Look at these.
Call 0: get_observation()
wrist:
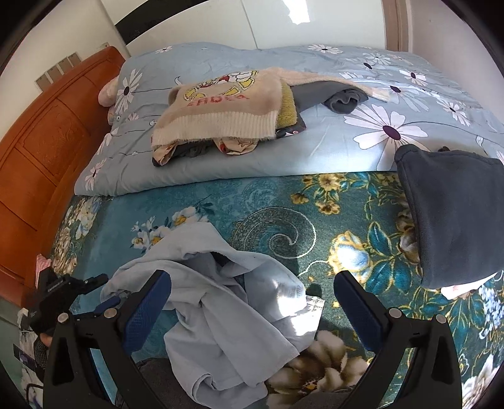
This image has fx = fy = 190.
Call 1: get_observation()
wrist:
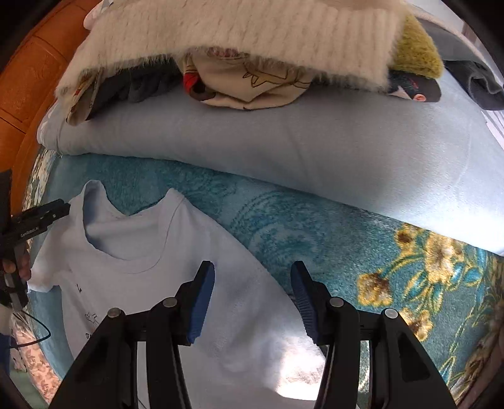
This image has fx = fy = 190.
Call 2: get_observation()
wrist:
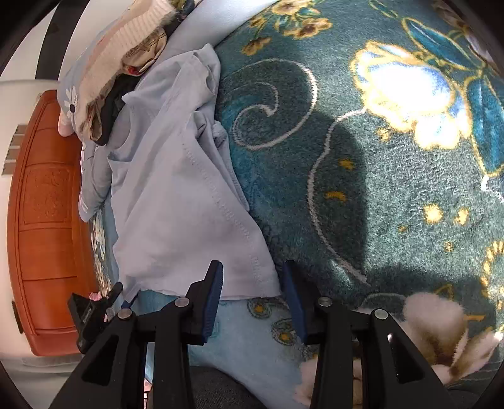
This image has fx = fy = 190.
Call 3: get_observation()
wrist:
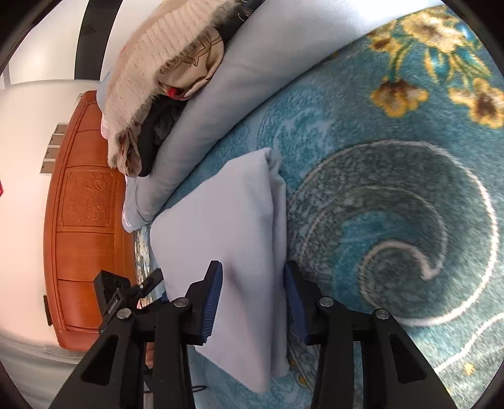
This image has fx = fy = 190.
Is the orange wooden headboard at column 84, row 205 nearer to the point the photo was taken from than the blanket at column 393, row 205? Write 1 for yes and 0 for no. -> 0
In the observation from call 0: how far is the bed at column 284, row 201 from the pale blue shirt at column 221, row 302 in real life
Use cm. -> 20.9
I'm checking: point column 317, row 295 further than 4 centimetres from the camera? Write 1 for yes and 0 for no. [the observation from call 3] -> 1
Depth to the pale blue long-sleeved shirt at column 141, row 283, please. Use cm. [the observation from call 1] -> 14.4
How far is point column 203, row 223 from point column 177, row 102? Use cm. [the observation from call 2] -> 14.1
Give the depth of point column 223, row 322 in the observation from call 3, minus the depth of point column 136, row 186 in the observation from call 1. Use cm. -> -3.7
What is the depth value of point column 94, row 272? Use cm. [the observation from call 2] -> 75.9
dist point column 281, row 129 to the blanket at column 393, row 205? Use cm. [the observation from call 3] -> 9.6
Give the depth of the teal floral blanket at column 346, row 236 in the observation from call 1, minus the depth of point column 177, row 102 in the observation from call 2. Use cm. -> -5.5
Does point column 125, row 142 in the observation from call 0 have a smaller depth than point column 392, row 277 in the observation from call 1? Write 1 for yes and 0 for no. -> 0
